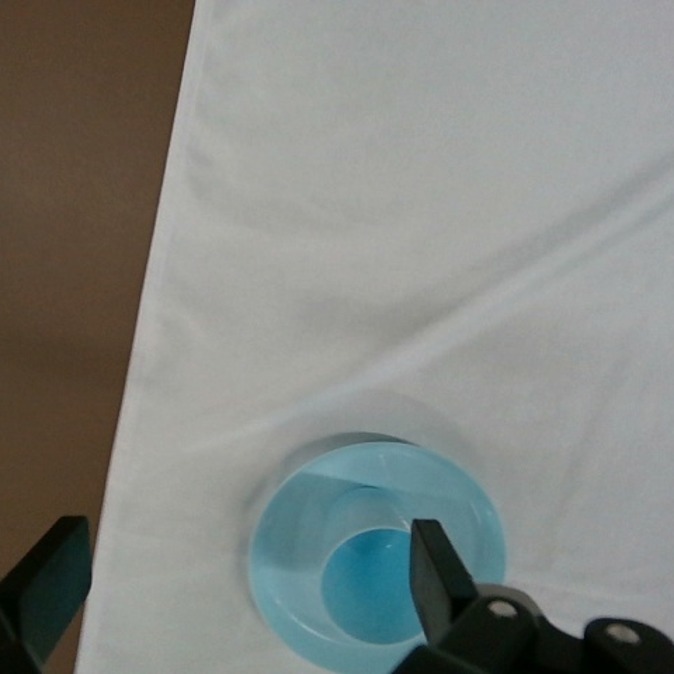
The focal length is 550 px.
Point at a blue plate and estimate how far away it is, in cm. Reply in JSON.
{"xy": [295, 541], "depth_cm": 39.9}
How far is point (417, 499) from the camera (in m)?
0.39
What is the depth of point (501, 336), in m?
0.38
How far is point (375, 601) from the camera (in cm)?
36.3
